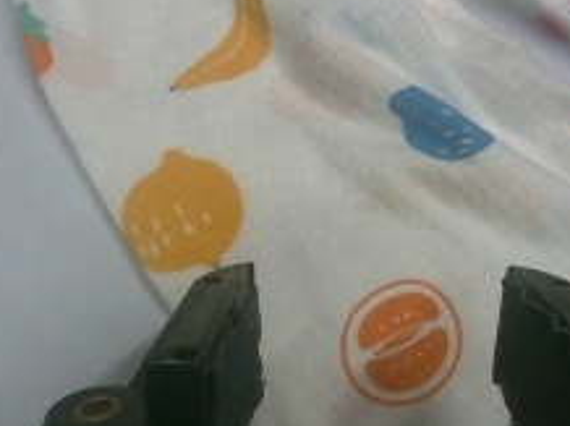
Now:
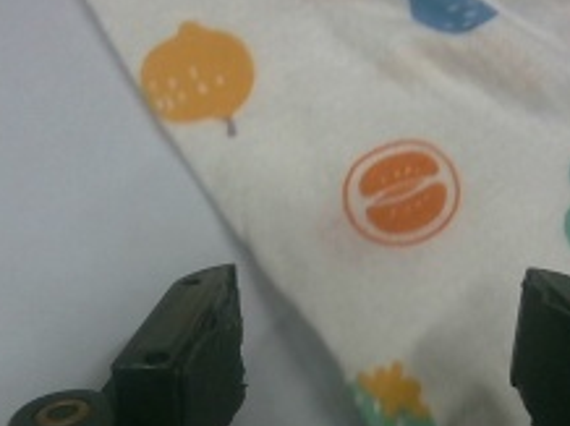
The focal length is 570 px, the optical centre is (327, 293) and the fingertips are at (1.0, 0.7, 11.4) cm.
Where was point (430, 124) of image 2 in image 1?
[428, 259]
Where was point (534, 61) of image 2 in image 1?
[533, 189]
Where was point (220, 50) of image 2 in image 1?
[207, 183]
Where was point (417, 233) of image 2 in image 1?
[420, 390]
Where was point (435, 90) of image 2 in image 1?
[432, 221]
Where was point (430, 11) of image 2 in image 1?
[424, 136]
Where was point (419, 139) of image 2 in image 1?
[417, 278]
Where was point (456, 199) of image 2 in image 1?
[458, 346]
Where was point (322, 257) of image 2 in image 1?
[320, 425]
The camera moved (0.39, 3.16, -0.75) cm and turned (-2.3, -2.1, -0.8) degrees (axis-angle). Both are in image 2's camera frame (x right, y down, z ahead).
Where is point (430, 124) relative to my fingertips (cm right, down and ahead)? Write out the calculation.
Match in image 1: (428, 259)
Lens distortion: small
With the camera's turn undone = (428, 259) rotated by (2.3, 2.1, 0.8) degrees = (451, 237)
Shift in y = 237 − 124 = 113 px
Pixels from centre = 237 − 293 = -56 px
Depth = (focal length × move down − pixels from centre × move ahead) ÷ shift = (570 × 3.16 − (-56) × (-0.75)) ÷ 113 = (1801.2 − 42) ÷ 113 = 1759.2 ÷ 113 = 15.6 cm
Right of the camera = (x − centre x) × depth ÷ focal length = (430 − 327) × 15.6 ÷ 570 = 2.8 cm
Down from the camera = (y − centre y) × depth ÷ focal length = (124 − 293) × 15.6 ÷ 570 = -4.6 cm
Offset = (right, down, depth) − fingertips = (2.8, -4.6, 15.6) − (1.0, 0.7, 11.4) = (1.8, -5.3, 4.2) cm
Would closing now pinch that exact spot? no
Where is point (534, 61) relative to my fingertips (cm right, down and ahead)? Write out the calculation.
Match in image 1: (533, 189)
Lens distortion: small
With the camera's turn undone = (533, 189) rotated by (2.3, 2.1, 0.8) degrees = (560, 167)
Shift in y = 167 − 61 = 106 px
Pixels from centre = 167 − 293 = -126 px
Depth = (focal length × move down − pixels from centre × move ahead) ÷ shift = (570 × 3.16 − (-126) × (-0.75)) ÷ 106 = (1801.2 − 94.5) ÷ 106 = 1706.7 ÷ 106 = 16.1 cm
Right of the camera = (x − centre x) × depth ÷ focal length = (534 − 327) × 16.1 ÷ 570 = 5.8 cm
Down from the camera = (y − centre y) × depth ÷ focal length = (61 − 293) × 16.1 ÷ 570 = -6.6 cm
Offset = (right, down, depth) − fingertips = (5.8, -6.6, 16.1) − (1.0, 0.7, 11.4) = (4.8, -7.3, 4.7) cm
Would closing now pinch that exact spot? no
